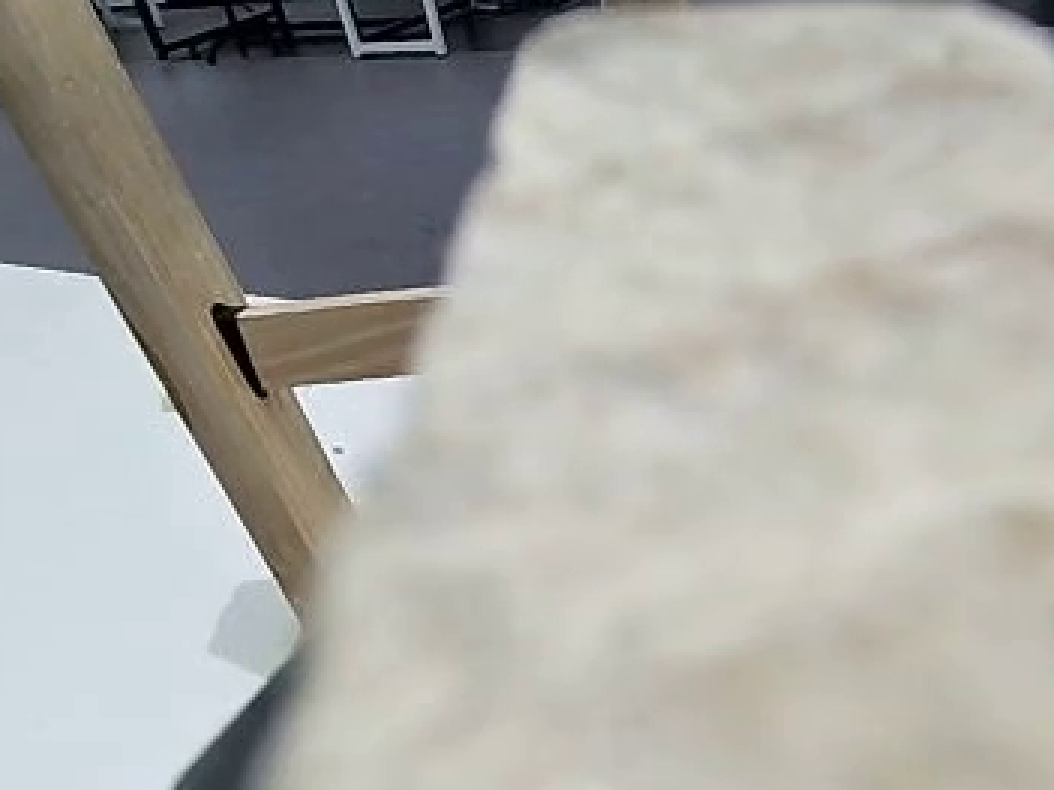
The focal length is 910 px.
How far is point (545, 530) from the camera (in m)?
0.069
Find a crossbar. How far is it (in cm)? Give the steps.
Pixel: (340, 334)
Endpoints: (333, 297), (341, 384)
Size in pixels = √((341 - 333)² + (384 - 297)²) = 87 px
Physical size ≈ 2.2 cm
Depth = focal length × physical size / size in pixels = 910 × 2.2 / 87 = 23.0 cm
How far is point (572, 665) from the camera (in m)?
0.062
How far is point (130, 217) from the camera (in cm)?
20.5
